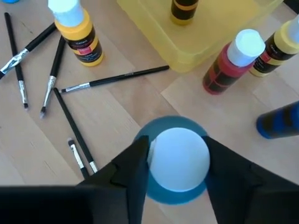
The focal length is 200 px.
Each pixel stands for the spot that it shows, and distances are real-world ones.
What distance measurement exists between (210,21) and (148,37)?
0.097 meters

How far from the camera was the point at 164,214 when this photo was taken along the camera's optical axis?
230mm

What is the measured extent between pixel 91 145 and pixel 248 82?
0.220 m

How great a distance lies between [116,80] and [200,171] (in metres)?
0.201

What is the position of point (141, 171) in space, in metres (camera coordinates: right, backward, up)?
(-0.003, -0.082, -0.024)

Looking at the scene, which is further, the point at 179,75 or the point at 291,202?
the point at 179,75

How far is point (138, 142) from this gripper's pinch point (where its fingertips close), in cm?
2.4

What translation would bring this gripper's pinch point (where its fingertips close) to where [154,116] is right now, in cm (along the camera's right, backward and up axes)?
(-0.8, -14.7, 1.2)

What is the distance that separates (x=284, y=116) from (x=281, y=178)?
0.172 metres

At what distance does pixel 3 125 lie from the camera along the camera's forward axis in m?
0.251

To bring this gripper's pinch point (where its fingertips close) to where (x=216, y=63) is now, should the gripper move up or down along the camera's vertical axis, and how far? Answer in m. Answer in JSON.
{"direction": "up", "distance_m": 0.070}

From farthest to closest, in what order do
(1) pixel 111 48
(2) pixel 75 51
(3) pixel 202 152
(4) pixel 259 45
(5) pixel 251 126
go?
1. (1) pixel 111 48
2. (5) pixel 251 126
3. (2) pixel 75 51
4. (4) pixel 259 45
5. (3) pixel 202 152

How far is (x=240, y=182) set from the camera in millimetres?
65

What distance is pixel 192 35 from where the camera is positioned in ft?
0.924

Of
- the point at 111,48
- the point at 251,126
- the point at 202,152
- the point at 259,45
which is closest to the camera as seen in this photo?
the point at 202,152

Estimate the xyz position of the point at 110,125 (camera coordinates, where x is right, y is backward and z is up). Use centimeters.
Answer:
(-4.8, -25.2, -1.6)

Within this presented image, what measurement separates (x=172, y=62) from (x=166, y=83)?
30 millimetres

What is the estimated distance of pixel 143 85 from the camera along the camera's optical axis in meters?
0.264

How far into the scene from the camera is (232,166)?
7.1cm

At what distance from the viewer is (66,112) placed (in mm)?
252

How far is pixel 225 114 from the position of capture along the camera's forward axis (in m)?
0.257

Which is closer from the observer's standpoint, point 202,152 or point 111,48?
point 202,152

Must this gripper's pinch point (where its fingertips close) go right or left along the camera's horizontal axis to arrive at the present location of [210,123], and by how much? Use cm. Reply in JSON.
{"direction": "right", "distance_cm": 6.3}

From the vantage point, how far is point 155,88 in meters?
0.264

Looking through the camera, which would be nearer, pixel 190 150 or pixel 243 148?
pixel 190 150

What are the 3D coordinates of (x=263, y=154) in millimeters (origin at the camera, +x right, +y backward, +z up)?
(142, -246, -52)

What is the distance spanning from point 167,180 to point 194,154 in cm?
1.6
